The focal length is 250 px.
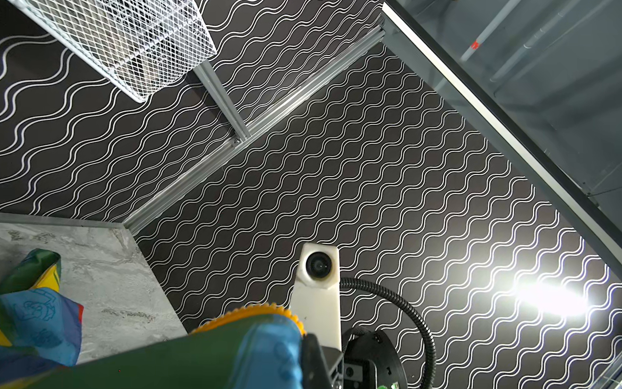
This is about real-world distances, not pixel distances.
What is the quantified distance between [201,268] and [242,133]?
0.33 metres

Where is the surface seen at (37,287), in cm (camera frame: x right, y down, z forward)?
(-33.8, 10.7, 29.6)

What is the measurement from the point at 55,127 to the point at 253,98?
358mm

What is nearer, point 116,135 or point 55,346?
point 55,346

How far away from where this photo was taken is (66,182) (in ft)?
1.34

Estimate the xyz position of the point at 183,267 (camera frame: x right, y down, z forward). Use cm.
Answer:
(-31.8, 16.9, 60.8)

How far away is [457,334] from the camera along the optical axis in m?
0.58

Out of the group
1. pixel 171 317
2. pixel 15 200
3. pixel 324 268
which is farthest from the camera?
pixel 171 317

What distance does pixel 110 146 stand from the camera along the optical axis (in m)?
0.42

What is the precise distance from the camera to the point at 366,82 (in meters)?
0.70

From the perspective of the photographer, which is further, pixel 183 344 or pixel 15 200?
pixel 15 200

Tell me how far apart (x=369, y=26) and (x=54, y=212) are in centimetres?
84.8

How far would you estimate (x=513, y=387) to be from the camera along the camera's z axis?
0.56 m

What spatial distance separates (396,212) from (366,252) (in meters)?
0.12

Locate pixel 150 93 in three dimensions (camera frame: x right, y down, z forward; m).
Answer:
(-0.174, -0.102, 0.255)

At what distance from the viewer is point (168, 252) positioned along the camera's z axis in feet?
2.01

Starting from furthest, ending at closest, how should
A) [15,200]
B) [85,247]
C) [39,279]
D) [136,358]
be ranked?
1. [85,247]
2. [15,200]
3. [39,279]
4. [136,358]

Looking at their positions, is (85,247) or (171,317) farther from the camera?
(171,317)

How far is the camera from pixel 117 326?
42.0cm

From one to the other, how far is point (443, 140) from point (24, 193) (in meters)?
0.87

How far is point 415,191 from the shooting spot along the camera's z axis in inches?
25.18

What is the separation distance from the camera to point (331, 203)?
25.15 inches

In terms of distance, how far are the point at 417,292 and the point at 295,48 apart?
0.61m
